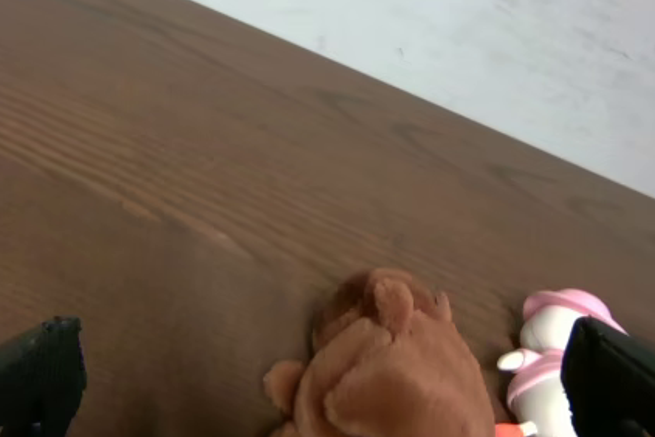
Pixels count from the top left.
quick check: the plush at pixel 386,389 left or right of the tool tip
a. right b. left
a
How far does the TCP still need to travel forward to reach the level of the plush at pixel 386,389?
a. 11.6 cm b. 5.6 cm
b
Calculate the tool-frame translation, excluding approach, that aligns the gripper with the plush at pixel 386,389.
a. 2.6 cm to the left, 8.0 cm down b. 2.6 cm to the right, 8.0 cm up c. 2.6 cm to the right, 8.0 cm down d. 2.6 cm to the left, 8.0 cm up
c
